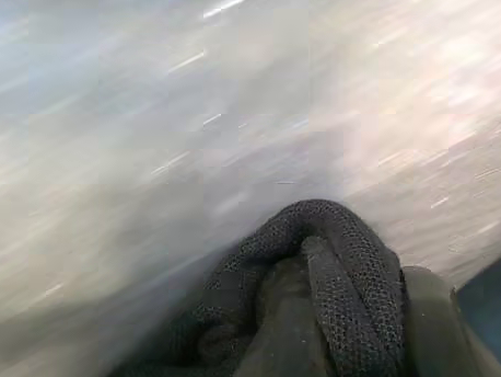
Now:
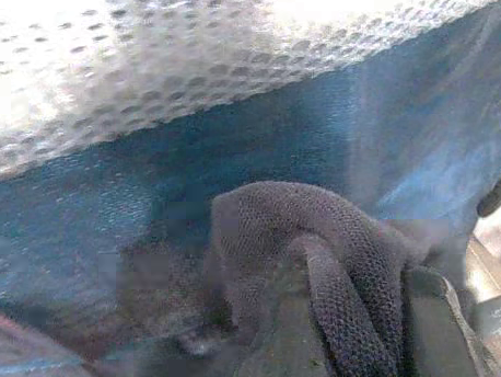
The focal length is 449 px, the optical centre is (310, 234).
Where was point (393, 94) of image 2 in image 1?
hidden
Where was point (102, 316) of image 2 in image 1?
out of view
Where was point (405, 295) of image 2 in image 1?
on the gripper
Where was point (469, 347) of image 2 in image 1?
on the gripper
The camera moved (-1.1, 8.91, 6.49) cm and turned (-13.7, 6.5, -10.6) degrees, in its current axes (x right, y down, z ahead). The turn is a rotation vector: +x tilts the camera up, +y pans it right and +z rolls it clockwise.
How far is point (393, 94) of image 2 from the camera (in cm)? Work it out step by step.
In image 1: hidden, so can't triangulate
Depth ≈ 25.3 cm
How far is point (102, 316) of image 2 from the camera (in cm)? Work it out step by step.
In image 1: out of view, so can't triangulate
Depth ≈ 24.7 cm
